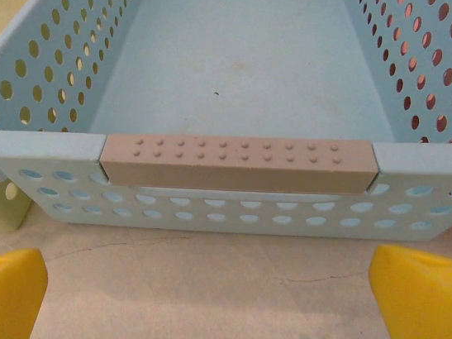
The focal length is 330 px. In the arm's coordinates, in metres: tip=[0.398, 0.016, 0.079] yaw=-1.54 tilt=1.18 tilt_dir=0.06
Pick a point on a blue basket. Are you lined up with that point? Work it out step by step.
Blue basket: pixel (239, 165)
Where the gripper would land if lowered straight down: (216, 320)
Gap right in the image ≈ 0.011 m
Gap up in the image ≈ 0.021 m
Image right, in the arm's axes = (cos(yaw), sin(yaw)) = (cos(-1.54), sin(-1.54)) = (0.031, -1.000)
Image up, in the arm's axes = (-sin(yaw), cos(yaw)) = (1.000, 0.031)
Move = gap right × image right + gap up × image up = 0.011 × (0.031, -1.000) + 0.021 × (1.000, 0.031) = (0.021, -0.010) m
Target = tip + move = (0.398, 0.016) + (0.021, -0.010) = (0.419, 0.006) m
Length of the move = √(0.021² + (-0.010)²) = 0.023 m
Lined up (within 0.02 m)? 0.023 ≥ 0.02, so no
